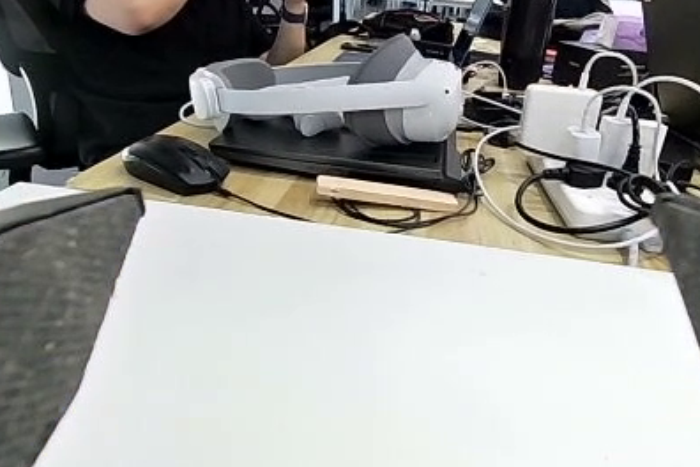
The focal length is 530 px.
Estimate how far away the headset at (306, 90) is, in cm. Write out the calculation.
True size ≈ 28.4 cm
Endpoints: (190, 90), (462, 90)
Apparent size = 462 - 190 = 272 px
Depth = focal length × true size / apparent size = 530 × 28.4 / 272 = 55.3 cm
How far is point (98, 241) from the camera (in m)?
0.080
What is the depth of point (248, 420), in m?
0.261
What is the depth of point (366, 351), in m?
0.313
